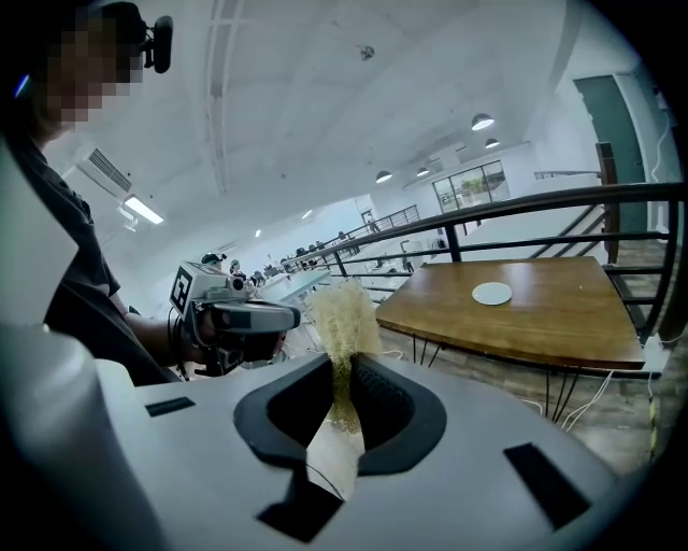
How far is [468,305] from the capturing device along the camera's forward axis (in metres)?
0.55

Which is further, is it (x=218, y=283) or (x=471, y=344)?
(x=471, y=344)

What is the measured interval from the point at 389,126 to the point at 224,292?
5.67 meters

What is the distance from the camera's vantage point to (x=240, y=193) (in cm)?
385.1

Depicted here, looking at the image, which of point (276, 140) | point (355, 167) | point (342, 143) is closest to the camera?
point (276, 140)

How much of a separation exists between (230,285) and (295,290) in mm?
1786

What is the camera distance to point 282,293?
2060 mm

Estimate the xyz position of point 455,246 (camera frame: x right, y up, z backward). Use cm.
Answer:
(76.2, 17.7, -93.2)

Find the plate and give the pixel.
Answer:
[491, 294]

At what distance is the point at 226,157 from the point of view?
2557 mm

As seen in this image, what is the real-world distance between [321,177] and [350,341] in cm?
572.4

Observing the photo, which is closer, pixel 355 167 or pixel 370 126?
pixel 370 126

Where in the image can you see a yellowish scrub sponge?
(341, 319)

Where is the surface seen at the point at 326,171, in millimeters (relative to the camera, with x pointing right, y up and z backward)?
(-441, 3318, -4753)

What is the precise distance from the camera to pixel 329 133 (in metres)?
3.37

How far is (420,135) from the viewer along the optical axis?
414.8cm

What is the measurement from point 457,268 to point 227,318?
1038mm

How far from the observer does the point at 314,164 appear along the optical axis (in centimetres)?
441.6

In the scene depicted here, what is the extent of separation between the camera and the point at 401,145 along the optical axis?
4.76 m
